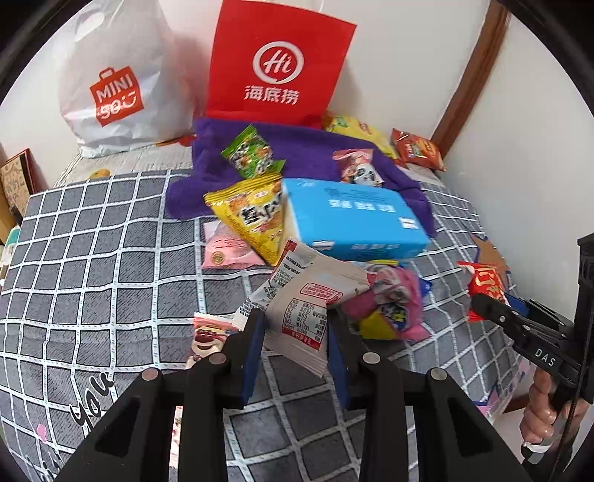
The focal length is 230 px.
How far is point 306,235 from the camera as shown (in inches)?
6.95

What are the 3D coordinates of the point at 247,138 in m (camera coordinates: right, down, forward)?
(-0.057, -0.151, 0.256)

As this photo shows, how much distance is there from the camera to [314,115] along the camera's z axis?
1.223ft

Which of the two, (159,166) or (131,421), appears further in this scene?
(159,166)

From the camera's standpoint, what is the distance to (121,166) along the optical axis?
261 mm

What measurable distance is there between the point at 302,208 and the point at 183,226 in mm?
127

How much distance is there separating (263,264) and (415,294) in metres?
0.13

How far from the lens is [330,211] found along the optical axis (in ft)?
0.64

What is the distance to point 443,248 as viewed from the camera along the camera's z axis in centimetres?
30.8

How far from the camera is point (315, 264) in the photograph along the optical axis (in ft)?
0.40

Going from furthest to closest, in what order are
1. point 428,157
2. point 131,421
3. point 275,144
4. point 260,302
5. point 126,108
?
point 428,157, point 275,144, point 126,108, point 260,302, point 131,421

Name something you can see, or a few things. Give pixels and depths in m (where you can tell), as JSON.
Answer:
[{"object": "green packet", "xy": [253, 154], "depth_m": 0.262}, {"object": "yellow chip bag", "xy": [254, 219], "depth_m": 0.186}, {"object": "white snack packet", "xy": [310, 304], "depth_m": 0.115}, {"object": "white plastic bag", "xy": [115, 82]}]

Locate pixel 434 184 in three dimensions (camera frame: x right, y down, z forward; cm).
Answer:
(33.7, -17.5, 45.0)

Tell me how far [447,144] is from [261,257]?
2.446 ft

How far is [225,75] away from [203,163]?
197 mm

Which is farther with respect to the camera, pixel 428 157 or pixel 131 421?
pixel 428 157

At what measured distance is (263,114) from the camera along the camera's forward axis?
35.5 cm

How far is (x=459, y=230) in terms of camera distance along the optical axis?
0.36 m
